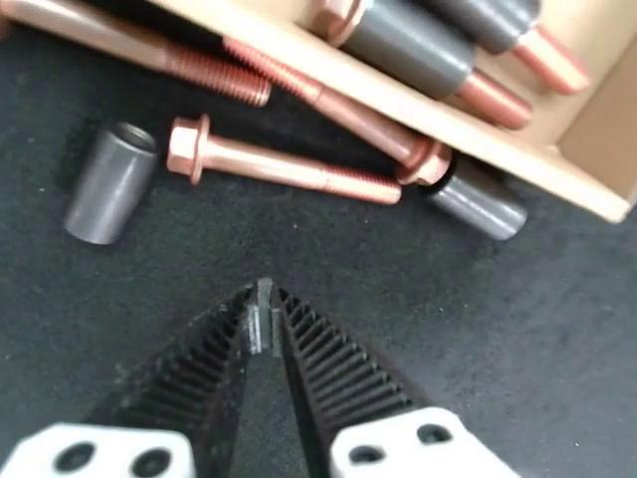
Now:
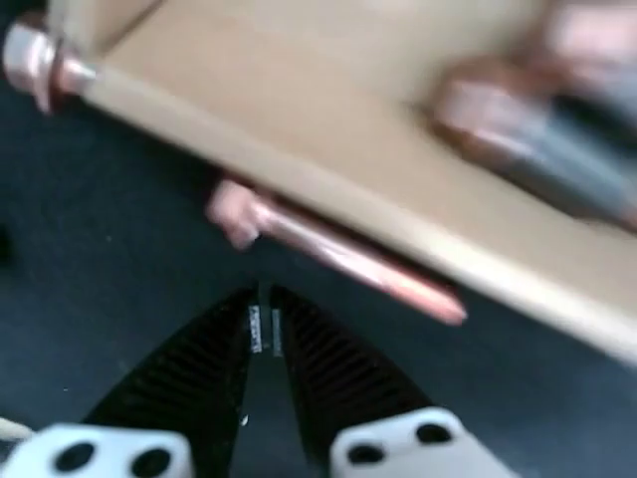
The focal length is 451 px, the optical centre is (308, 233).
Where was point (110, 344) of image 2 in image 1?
[49, 323]
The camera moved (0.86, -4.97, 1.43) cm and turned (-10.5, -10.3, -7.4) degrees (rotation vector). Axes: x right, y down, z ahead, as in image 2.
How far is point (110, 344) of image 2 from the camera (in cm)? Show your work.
In image 1: (49, 323)
Lens distortion: small
With the camera's turn undone = (49, 323) rotated by (10.5, 10.3, 7.4) degrees = (147, 210)
Parallax in y = 210 - 344 = -134 px
Pixels from centre = 210 - 233 = -23 px
Depth = (focal length · move down - pixels from centre · move ahead) / parallax = (451 · (-4.97) - (-23) · 1.43) / (-134) = (-2241.47 - (-32.89)) / (-134) = -2208.58 / (-134) = 16.5 cm
